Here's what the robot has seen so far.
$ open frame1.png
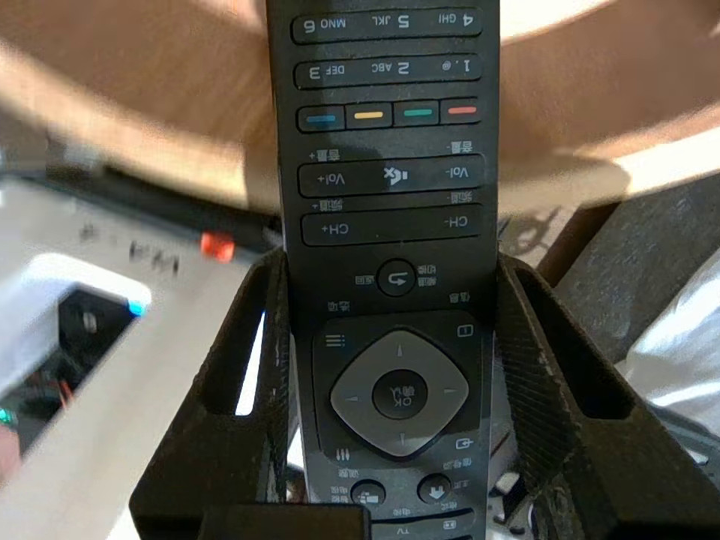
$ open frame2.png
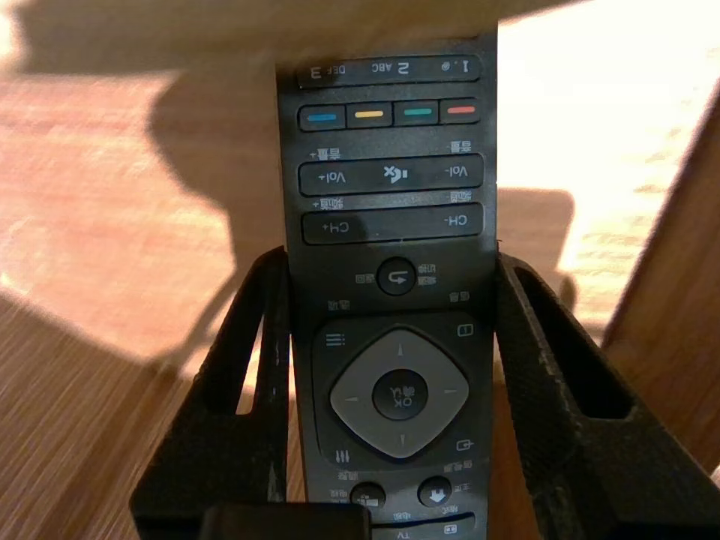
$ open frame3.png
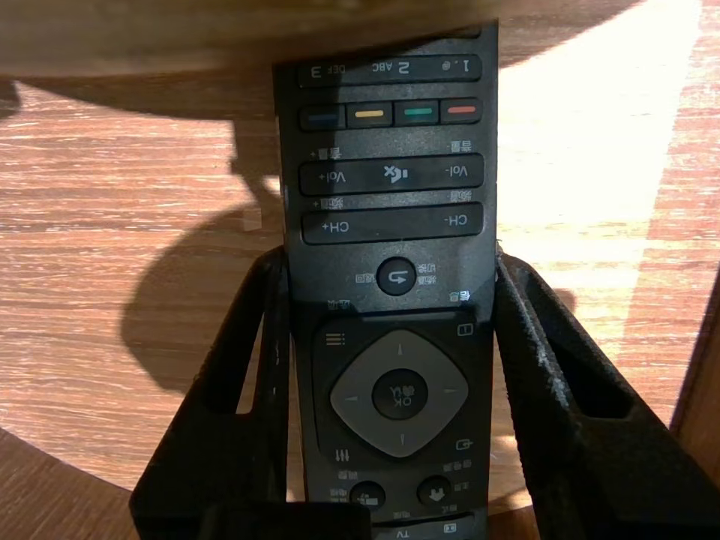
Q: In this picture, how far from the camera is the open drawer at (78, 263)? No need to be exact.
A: 147 millimeters.
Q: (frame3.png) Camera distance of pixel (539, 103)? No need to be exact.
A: 123 millimeters.
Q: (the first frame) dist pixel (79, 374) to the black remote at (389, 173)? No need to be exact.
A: 344 millimeters.
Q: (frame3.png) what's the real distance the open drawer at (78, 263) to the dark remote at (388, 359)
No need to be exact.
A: 115 millimeters.
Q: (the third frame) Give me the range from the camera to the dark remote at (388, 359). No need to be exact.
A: 84 millimeters.
